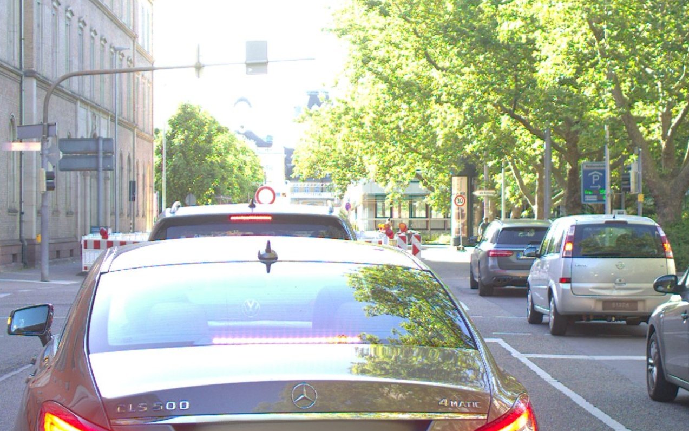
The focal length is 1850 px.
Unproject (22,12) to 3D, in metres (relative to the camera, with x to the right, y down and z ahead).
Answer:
(-9.38, -5.86, 54.08)

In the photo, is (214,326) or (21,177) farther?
(21,177)

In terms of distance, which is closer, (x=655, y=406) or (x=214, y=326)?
(x=214, y=326)

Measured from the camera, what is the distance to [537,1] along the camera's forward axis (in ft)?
177

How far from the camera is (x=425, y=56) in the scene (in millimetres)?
71942

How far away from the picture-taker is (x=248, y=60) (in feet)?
157

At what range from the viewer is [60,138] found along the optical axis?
59.4 metres

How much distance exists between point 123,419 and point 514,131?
6589 cm

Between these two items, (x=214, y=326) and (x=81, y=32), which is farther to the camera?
(x=81, y=32)

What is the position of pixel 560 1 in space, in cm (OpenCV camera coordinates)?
(649, -636, 5572)

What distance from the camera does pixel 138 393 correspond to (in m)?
5.73

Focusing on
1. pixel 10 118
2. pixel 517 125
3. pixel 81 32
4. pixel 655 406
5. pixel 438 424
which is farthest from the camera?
pixel 517 125

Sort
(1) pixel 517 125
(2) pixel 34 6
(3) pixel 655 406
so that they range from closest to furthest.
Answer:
(3) pixel 655 406 → (2) pixel 34 6 → (1) pixel 517 125

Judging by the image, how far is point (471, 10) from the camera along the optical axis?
7067cm

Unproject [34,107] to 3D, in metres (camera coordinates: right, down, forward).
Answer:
(-9.36, -3.24, 56.07)

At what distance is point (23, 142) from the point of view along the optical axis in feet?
177

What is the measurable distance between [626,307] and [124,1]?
55175 millimetres

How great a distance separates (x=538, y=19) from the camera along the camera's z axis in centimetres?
5656

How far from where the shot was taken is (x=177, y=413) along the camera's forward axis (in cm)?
570

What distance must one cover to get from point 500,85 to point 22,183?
811 inches

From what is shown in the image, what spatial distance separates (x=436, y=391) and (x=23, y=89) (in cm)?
4941

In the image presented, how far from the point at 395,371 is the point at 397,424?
0.20 meters

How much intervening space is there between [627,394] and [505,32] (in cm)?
4942
